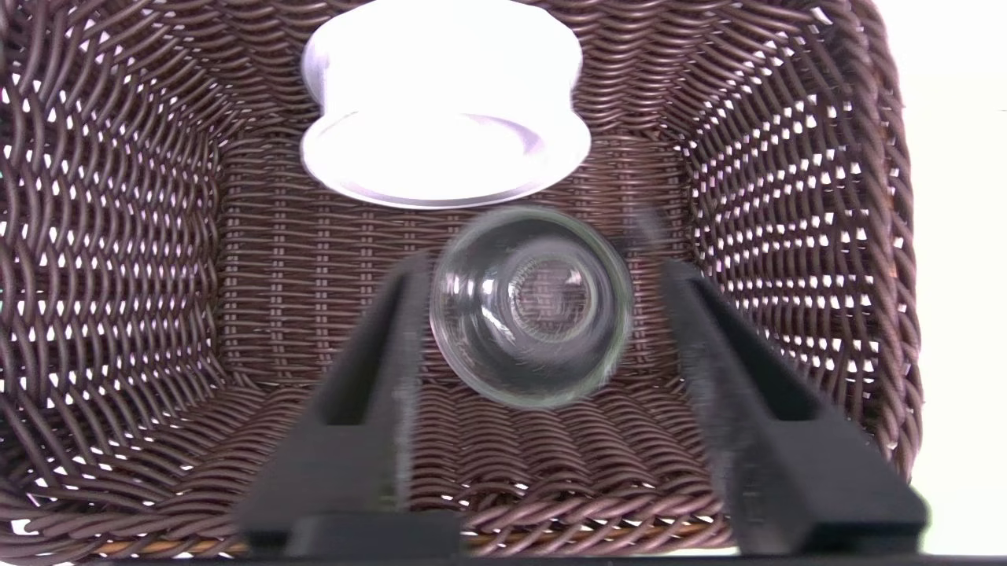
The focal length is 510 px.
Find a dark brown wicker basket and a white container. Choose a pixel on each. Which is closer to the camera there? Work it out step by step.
Dark brown wicker basket: pixel (193, 268), depth ≈ 22.7 cm
White container: pixel (449, 130), depth ≈ 18.7 cm
Comparison: 18.7 < 22.7
Closer: white container
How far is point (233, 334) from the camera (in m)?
0.237
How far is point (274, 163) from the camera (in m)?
0.251
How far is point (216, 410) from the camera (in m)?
0.207
